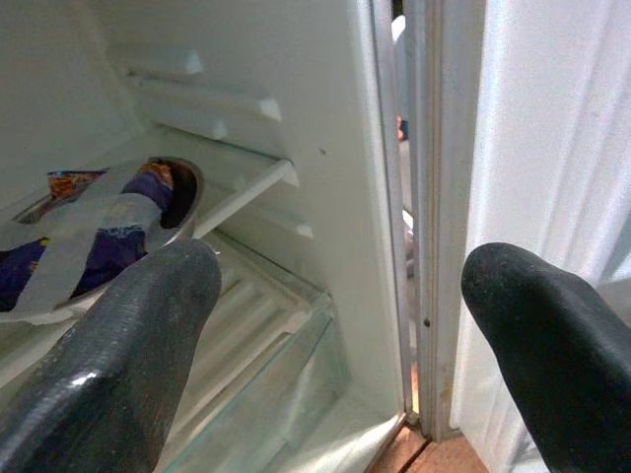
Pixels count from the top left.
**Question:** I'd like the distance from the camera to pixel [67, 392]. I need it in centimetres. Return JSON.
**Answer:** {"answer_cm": 5.3}

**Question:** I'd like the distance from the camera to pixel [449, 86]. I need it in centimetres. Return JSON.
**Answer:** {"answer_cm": 22.4}

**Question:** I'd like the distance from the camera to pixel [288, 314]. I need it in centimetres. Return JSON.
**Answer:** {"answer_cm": 43.2}

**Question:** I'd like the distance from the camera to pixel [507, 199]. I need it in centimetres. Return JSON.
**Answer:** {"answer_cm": 24.4}

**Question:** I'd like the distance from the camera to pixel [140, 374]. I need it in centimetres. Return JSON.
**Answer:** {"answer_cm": 6.2}

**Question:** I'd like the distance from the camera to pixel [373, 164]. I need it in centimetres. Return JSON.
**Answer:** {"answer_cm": 29.1}

